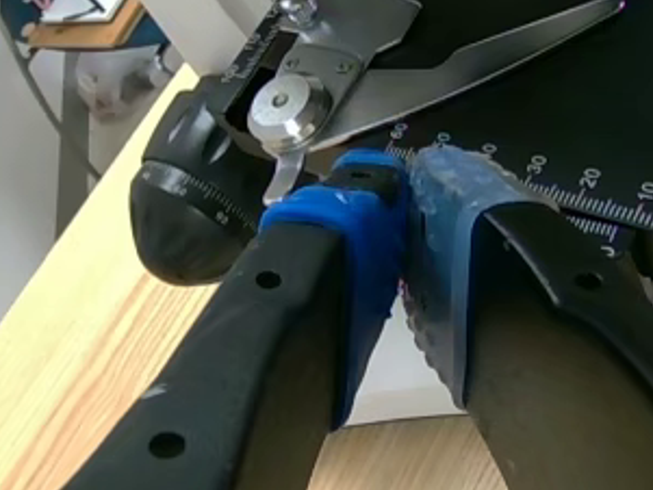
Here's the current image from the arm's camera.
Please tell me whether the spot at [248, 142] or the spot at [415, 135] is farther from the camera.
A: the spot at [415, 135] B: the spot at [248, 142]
B
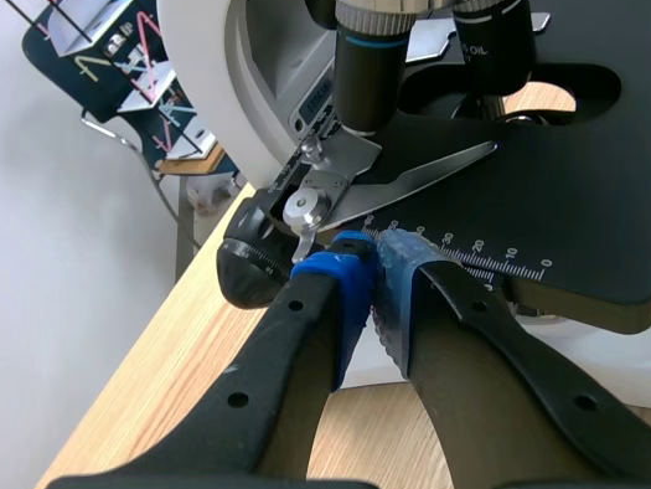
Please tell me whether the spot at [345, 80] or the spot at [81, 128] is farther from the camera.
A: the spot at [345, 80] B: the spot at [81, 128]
B
